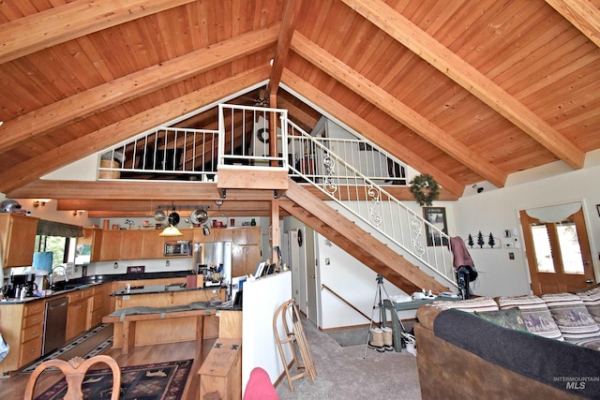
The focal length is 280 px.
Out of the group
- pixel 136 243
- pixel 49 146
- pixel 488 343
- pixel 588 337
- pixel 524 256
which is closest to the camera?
pixel 488 343

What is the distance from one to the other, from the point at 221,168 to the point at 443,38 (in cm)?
330

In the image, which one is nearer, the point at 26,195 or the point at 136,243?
the point at 26,195

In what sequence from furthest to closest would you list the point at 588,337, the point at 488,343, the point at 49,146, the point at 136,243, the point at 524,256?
the point at 136,243 > the point at 524,256 > the point at 49,146 > the point at 588,337 > the point at 488,343

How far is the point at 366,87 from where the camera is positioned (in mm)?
4633

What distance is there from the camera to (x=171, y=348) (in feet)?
14.6

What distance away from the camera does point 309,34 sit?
174 inches

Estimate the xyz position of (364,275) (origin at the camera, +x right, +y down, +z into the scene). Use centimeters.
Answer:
(127, 150, 562)

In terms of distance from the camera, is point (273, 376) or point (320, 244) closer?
point (273, 376)

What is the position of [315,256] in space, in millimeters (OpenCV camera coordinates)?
(306, 1114, 5629)

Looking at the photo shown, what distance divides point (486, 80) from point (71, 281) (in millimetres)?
8263

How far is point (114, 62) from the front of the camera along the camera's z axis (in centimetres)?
327

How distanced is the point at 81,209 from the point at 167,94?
279 centimetres

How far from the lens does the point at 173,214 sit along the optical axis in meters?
5.29

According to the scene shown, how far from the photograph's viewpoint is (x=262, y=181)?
4113mm

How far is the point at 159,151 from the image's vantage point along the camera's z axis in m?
6.03

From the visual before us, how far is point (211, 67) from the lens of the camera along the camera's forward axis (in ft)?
13.2

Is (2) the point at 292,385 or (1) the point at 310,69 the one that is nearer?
(2) the point at 292,385

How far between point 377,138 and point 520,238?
3.02m

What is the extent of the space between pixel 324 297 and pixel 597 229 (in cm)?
410

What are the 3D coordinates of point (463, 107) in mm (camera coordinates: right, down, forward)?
(2462, -1397, 4277)

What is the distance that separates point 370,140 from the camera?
19.2 feet

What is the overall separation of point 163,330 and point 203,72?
424 centimetres
